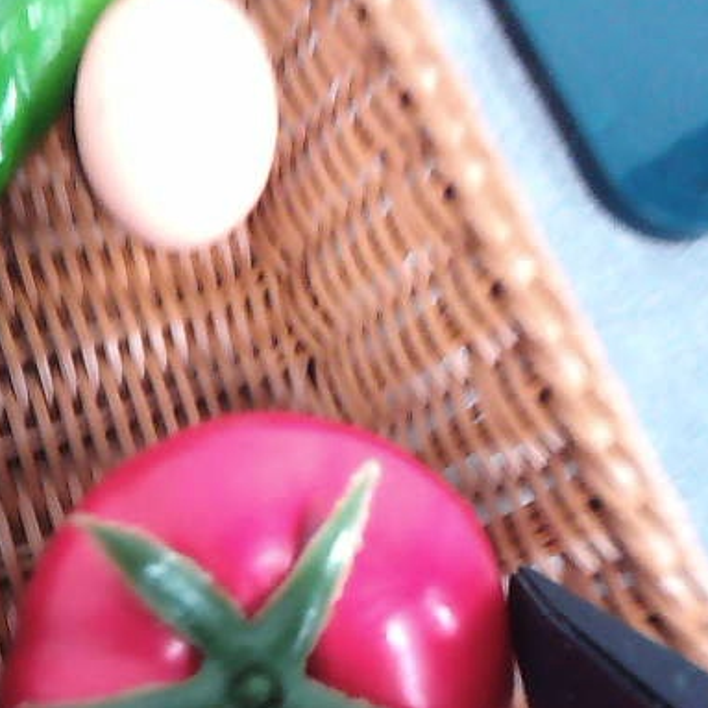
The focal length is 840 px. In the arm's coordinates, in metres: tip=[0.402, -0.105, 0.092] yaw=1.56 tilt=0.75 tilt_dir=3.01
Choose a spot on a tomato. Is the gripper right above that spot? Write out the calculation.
Tomato: at (261, 633)
Where the gripper would land: (244, 596)
Error right in the picture: about 0.001 m
Error up in the picture: about -0.007 m
Picture right, in the arm's axes = (cos(yaw), sin(yaw)) = (cos(1.56), sin(1.56)) = (0.011, 1.000)
Picture up, in the arm's axes = (-sin(yaw), cos(yaw)) = (-1.000, 0.011)
Move = error right * picture right + error up * picture up = 0.001 * (0.011, 1.000) + (-0.007) * (-1.000, 0.011) = (0.007, 0.001) m
Goal = tip + move = (0.402, -0.105) + (0.007, 0.001) = (0.409, -0.104) m
Length of the move = sqrt(0.007^2 + 0.001^2) = 0.007 m
Lined up (within 0.02 m)? 0.007 < 0.02, so yes
